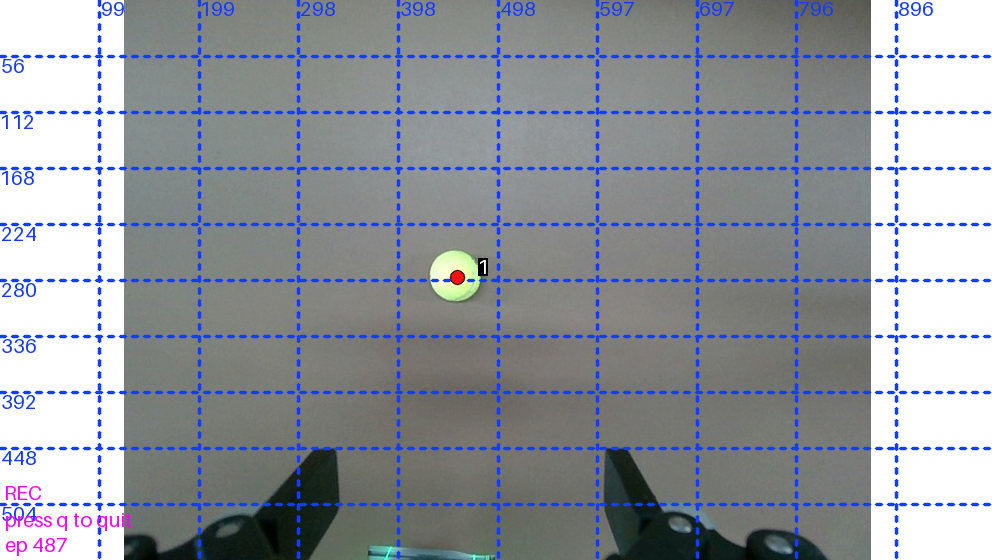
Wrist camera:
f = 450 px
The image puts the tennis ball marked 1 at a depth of 22.3 inches.
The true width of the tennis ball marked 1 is 2.6 inches.
